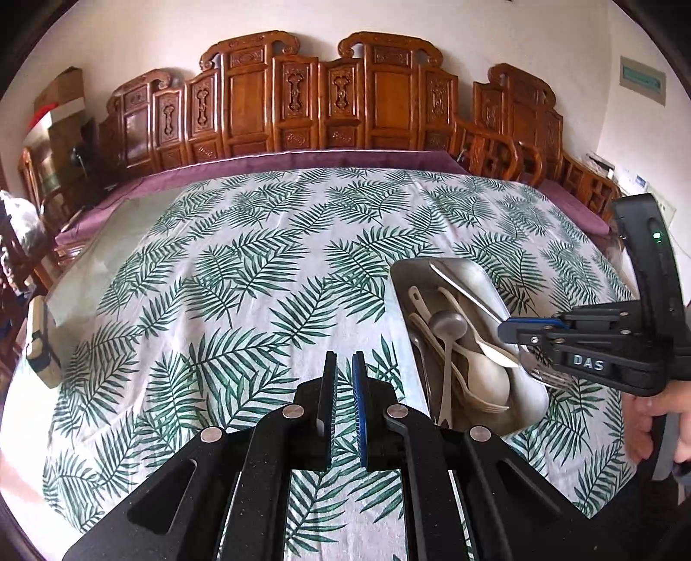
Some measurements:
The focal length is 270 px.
Is point (207,343) farther from the camera than point (240,212)? -> no
How far from the camera would you say point (435,105) is? In meters, please. -> It's about 1.030 meters away.
Estimate depth: point (295,464). In meters, please. -> I'd estimate 0.066 meters.
How far from the camera would you say point (510,168) is? In meters, please. -> 0.721 meters.
Tell me the distance between the camera and point (184,176). In meters, please. -> It's about 0.972 meters away.
Tell me how far into the scene point (347,105) sits, measured from the camera. In meters, please. -> Estimated at 1.033 meters.
